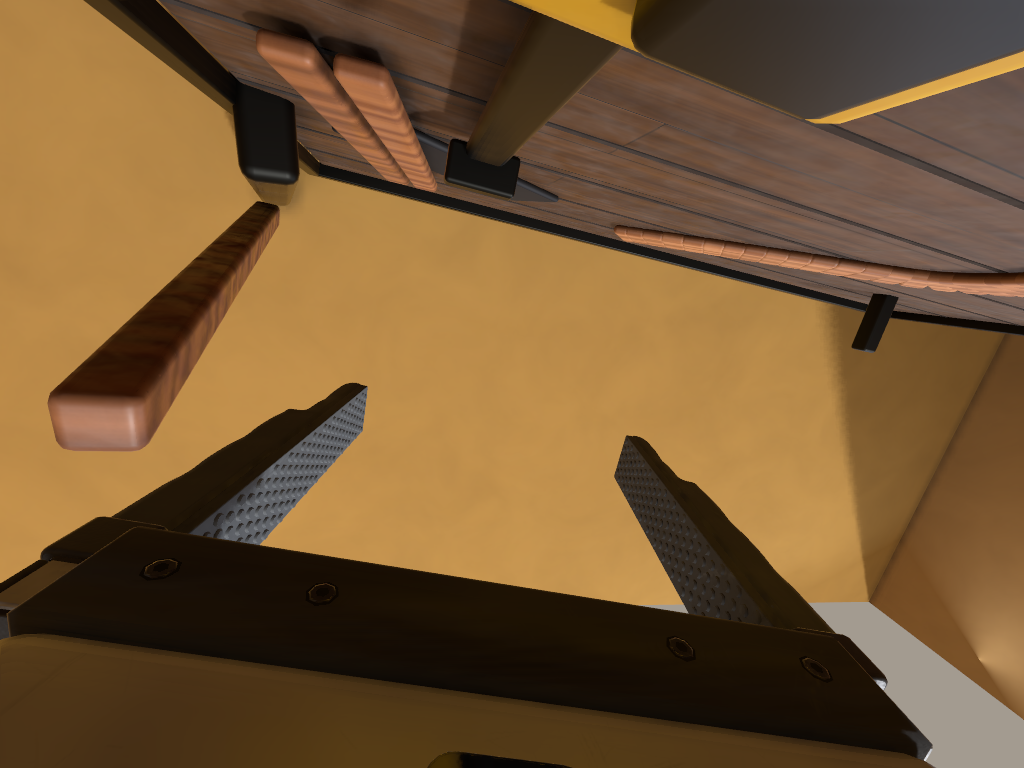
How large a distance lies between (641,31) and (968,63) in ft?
0.198

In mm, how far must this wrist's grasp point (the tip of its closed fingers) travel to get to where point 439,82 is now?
407

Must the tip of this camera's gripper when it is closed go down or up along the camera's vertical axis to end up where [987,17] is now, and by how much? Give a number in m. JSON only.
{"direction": "up", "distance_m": 0.083}

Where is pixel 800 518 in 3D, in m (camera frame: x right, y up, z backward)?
(1.515, -0.706, -2.169)

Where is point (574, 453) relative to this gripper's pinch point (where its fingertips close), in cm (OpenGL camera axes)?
(27.1, -26.8, -153.2)

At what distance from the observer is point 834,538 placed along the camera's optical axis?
2278 millimetres

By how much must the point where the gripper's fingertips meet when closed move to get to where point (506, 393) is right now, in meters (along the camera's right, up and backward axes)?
(-0.013, -0.012, -1.383)

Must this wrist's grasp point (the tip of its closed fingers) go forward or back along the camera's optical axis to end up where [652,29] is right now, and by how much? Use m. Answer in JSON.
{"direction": "back", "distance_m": 0.119}

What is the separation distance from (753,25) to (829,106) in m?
0.038

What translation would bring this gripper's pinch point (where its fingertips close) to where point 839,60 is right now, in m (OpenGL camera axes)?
(0.074, 0.089, 0.124)

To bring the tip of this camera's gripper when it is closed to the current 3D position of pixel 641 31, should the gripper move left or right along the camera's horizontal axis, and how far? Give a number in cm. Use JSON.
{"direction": "right", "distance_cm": 3.7}

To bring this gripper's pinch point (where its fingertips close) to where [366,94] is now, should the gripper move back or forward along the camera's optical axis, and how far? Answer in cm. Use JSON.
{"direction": "forward", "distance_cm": 19.4}

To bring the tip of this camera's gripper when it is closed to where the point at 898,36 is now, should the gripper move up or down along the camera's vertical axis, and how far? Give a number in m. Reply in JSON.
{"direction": "up", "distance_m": 0.086}

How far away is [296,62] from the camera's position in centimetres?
36.4

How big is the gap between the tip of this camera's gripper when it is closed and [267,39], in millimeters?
407

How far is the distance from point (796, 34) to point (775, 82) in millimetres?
18

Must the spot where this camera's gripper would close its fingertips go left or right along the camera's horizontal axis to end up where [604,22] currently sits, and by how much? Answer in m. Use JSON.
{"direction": "right", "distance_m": 0.033}

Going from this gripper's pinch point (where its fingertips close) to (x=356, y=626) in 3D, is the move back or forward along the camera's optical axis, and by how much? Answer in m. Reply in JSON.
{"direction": "back", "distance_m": 0.147}

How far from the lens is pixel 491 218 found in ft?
3.955

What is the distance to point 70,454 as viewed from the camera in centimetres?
131.5
